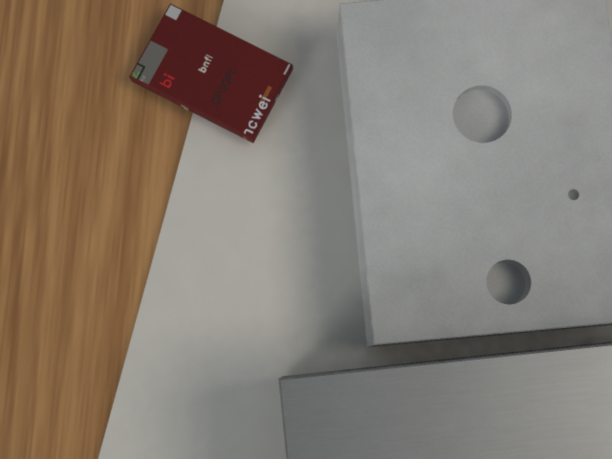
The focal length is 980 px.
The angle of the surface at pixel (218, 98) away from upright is 90 degrees.
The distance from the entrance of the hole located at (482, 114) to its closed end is 0.7 cm.
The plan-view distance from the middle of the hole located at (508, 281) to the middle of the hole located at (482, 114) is 7.2 cm.
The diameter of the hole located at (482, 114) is 2.5 cm.
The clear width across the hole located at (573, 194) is 0.5 cm.
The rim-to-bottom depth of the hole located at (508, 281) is 1.1 cm.
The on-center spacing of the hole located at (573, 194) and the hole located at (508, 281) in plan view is 4.6 cm.
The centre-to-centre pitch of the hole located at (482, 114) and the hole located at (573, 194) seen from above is 5.1 cm.
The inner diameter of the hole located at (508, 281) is 1.9 cm.
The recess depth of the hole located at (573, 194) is 0.3 cm.
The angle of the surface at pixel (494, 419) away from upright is 90 degrees.
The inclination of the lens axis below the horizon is 82 degrees.
